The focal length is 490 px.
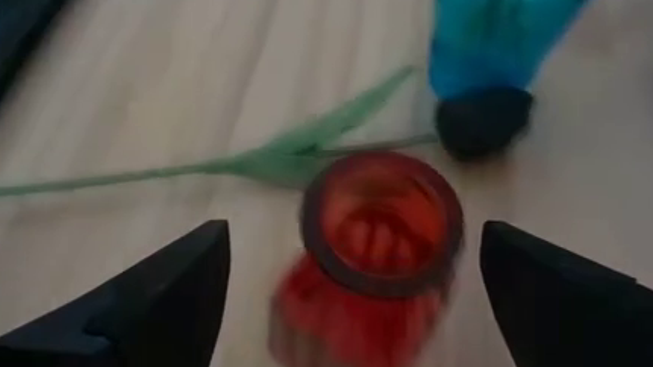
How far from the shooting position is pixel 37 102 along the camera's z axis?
0.27 metres

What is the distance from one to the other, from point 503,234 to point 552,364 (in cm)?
2.6

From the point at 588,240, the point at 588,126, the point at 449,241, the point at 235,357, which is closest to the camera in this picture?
the point at 449,241

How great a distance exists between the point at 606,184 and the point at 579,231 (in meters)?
0.03

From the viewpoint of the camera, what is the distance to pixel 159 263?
0.267 feet

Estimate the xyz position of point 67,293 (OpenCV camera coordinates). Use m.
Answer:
(-0.113, 0.048, 0.213)

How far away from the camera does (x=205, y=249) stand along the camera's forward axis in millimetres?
87

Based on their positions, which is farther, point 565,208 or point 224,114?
point 224,114

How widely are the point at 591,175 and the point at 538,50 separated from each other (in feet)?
0.22

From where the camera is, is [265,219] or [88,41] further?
[88,41]

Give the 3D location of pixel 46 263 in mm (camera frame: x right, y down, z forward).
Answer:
(-126, 36, 220)

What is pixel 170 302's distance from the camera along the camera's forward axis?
7.2cm

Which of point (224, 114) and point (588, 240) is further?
point (224, 114)

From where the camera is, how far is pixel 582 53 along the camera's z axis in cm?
28.4

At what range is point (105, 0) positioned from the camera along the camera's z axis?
1.011ft

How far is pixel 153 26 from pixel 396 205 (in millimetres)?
239

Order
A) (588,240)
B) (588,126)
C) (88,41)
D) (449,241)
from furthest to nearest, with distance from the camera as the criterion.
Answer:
(88,41), (588,126), (588,240), (449,241)

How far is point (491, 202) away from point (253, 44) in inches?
6.34

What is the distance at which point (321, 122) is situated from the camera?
0.24m

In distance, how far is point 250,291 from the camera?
0.21 meters

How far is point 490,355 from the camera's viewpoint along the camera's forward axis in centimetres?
20.0

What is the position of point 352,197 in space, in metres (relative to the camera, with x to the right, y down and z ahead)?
(0.006, 0.003, 0.116)

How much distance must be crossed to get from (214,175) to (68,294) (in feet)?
0.27
